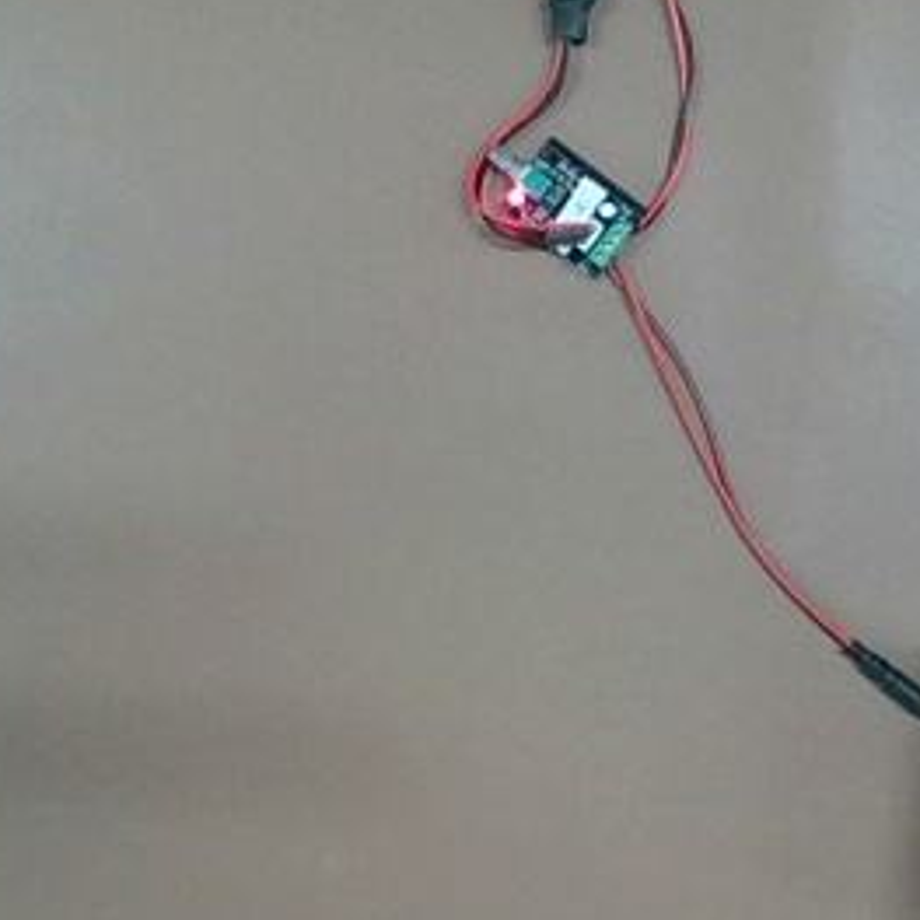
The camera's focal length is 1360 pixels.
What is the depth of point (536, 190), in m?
0.543
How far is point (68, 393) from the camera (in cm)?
56.7
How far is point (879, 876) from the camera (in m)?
0.598
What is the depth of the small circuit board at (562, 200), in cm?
54.0
